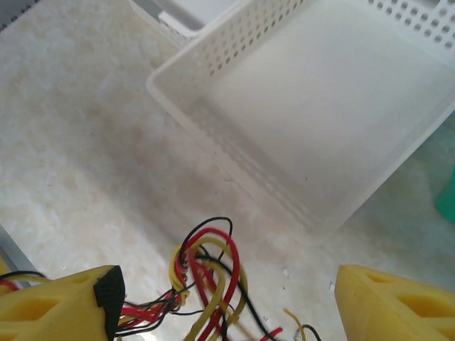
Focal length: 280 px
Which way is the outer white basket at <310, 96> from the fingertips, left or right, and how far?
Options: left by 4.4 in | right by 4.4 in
right by 4.4 in
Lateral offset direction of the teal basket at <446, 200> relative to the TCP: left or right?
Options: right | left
right
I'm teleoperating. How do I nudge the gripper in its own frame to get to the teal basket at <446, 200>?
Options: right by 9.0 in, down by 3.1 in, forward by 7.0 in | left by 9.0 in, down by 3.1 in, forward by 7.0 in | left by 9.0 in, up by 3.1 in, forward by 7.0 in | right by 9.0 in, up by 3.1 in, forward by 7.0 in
right by 9.0 in, down by 3.1 in, forward by 7.0 in
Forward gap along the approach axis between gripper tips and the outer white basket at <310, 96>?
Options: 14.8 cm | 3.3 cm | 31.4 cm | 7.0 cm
31.4 cm
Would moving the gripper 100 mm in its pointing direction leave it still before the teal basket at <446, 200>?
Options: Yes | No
Yes
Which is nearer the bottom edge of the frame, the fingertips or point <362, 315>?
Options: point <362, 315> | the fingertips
point <362, 315>
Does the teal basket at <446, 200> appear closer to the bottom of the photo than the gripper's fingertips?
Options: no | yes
no
